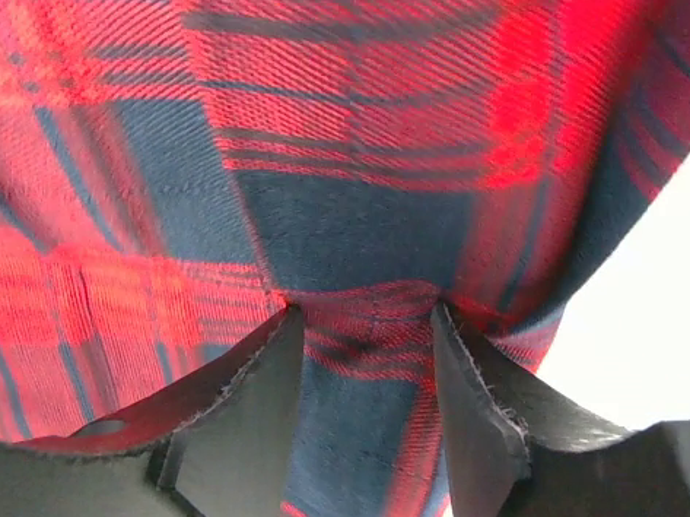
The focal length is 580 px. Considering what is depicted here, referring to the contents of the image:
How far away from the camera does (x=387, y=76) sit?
0.344 feet

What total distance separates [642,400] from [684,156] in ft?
0.249

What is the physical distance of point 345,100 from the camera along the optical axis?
10.9 centimetres

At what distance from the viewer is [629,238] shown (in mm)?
125

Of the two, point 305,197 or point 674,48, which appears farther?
point 305,197

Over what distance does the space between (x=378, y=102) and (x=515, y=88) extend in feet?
0.084

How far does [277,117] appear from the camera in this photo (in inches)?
4.53

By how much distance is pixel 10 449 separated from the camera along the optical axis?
0.133 ft

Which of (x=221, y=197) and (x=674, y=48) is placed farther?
(x=221, y=197)

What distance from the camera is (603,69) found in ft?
0.332

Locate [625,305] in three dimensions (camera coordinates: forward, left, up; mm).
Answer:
(134, -67, -11)

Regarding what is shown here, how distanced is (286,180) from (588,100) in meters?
0.062

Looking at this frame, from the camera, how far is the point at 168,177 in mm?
130

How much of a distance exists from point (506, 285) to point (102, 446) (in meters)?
0.088

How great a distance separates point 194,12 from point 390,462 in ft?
0.390

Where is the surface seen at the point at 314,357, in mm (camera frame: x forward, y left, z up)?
(148, 8, -25)

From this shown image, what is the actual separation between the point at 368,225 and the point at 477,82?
36mm

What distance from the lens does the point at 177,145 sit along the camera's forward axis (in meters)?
0.125

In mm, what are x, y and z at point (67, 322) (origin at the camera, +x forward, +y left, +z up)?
(168, 78, -18)

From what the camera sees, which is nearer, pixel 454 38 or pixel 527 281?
pixel 454 38

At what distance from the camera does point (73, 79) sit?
0.122 m
